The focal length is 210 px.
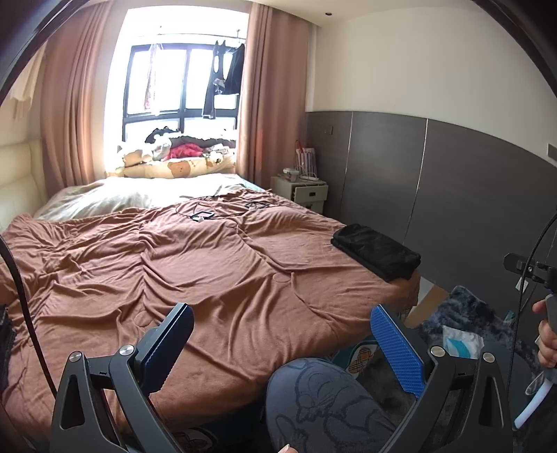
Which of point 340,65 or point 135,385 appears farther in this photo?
point 340,65

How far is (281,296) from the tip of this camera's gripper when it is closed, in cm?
40.4

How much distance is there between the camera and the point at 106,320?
35.3 cm

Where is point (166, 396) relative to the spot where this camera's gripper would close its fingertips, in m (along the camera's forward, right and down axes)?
(0.119, -0.189, 0.222)

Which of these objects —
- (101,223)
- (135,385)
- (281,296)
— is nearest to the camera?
(135,385)

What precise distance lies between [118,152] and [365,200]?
7.427 feet

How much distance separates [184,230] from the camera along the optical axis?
763mm

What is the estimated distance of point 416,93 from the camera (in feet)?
3.449

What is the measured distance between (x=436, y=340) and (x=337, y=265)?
0.770 meters

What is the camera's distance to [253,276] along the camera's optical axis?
56.6 cm

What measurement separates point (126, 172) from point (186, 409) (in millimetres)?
1841

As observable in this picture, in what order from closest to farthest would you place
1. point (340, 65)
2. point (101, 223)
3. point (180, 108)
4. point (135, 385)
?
point (135, 385) → point (101, 223) → point (340, 65) → point (180, 108)

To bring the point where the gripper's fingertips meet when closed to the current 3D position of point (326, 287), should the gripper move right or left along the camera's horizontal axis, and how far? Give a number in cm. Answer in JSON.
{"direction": "right", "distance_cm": 12.4}

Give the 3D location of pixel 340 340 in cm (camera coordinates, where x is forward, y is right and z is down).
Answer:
(42.5, 13.4, 21.9)

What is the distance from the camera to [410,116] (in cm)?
116.0

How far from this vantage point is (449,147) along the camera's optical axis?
39.12 inches

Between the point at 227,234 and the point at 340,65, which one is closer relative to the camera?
the point at 227,234

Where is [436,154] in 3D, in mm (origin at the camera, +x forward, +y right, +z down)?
(1095, 1077, -602)

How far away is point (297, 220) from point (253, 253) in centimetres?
29.4

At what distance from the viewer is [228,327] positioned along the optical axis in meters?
0.414

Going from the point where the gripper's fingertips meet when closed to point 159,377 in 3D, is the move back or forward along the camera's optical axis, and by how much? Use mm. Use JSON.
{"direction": "back", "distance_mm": 61}

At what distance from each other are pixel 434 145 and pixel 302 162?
1.243m

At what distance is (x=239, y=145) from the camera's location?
177.8 cm

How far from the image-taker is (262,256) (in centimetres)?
68.7

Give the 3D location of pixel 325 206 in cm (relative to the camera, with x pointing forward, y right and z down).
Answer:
(210.1, 45.6, -34.9)

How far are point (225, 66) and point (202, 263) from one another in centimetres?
220.7

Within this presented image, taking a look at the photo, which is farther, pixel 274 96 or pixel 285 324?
pixel 274 96
